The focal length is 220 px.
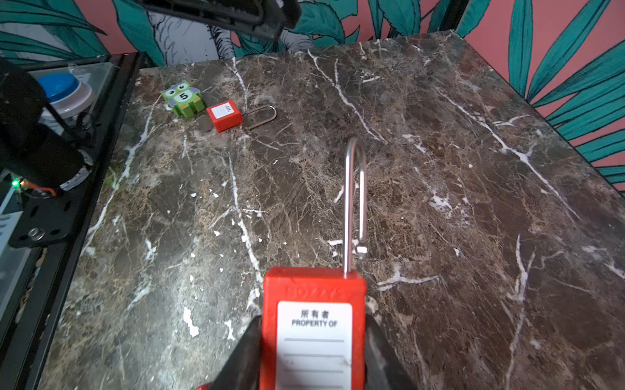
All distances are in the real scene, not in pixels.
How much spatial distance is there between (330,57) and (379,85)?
127 millimetres

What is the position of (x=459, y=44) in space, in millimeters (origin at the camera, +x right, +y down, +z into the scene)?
(331, -324, 486)

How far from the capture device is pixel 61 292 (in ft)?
0.81

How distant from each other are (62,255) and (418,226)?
1.441 feet

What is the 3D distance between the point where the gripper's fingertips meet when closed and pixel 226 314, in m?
0.18

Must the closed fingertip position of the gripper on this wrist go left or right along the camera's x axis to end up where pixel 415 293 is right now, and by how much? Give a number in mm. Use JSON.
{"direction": "right", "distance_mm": 117}

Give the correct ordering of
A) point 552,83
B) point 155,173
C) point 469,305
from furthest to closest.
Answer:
point 552,83, point 155,173, point 469,305

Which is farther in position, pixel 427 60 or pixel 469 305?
pixel 427 60

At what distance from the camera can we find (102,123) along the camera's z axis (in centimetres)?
36.8

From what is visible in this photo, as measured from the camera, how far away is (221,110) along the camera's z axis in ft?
1.18

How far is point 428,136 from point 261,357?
0.38 meters

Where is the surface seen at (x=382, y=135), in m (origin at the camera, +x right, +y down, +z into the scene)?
(0.119, -0.099, 0.358)

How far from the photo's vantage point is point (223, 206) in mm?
297

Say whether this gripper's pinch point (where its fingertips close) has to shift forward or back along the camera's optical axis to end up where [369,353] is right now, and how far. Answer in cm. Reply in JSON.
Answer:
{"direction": "back", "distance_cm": 2.7}

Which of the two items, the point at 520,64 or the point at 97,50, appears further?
the point at 97,50

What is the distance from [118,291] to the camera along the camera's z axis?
0.810ft

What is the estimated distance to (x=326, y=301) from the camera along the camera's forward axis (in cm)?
8.2

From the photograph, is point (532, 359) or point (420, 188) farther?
point (420, 188)

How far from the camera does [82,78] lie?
43.2 centimetres

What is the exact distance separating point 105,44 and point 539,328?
0.83 metres

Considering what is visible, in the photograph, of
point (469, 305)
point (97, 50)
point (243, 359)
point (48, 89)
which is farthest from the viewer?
point (97, 50)

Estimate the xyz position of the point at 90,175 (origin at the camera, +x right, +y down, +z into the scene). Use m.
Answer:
(-0.313, -0.034, 0.313)

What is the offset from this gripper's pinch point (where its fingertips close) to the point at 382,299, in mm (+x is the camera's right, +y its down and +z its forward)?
(80, 51, 146)

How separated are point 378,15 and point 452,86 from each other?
25.5 centimetres

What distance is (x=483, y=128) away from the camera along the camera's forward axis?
1.189 feet

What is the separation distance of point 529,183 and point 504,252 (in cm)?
12.0

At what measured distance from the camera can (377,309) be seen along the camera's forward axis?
9.27 inches
